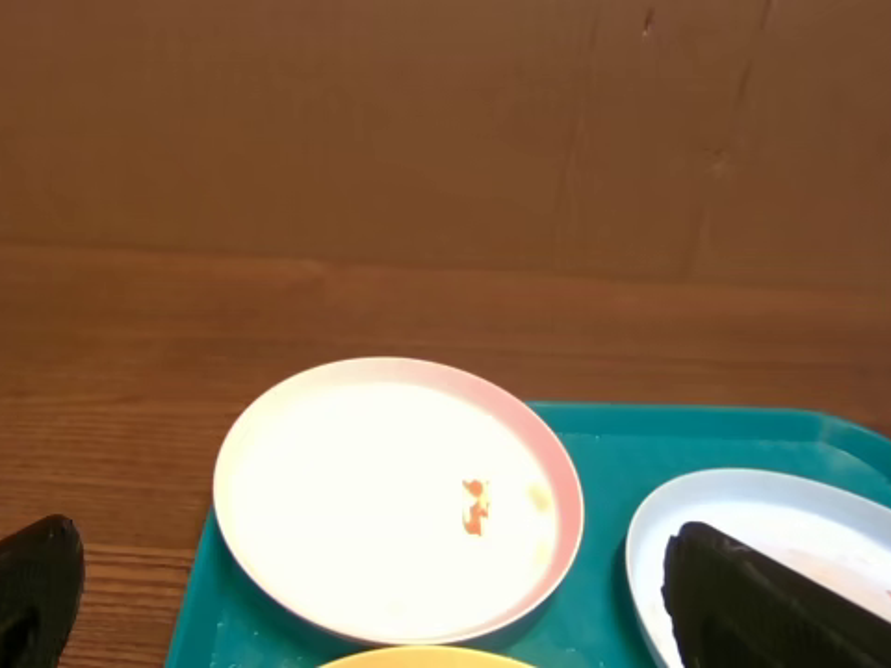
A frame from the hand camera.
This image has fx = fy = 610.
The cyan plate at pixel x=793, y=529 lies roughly 32.8 cm from the fingertips.
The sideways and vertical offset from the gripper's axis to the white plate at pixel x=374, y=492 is 0.1 cm left and 14.7 cm down.
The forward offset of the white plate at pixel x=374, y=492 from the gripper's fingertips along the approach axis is 18.5 cm.
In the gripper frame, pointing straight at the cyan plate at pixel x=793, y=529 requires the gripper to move down.
